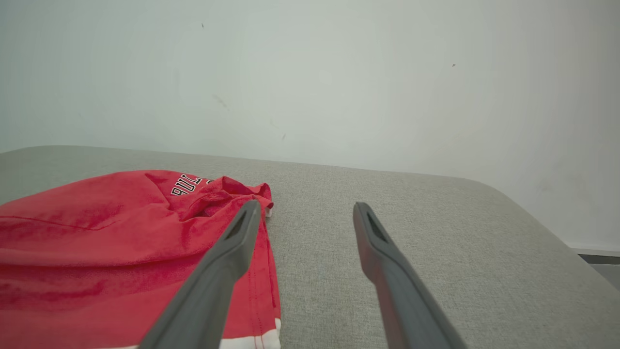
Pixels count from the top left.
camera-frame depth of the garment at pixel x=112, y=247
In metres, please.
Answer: 0.194
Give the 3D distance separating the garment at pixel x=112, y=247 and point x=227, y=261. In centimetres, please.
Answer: 18.4
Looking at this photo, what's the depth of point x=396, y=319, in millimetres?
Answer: 61
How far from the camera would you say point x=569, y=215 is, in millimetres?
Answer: 645
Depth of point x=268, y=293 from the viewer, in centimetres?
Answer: 19.1
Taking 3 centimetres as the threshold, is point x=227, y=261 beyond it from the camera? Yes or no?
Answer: yes
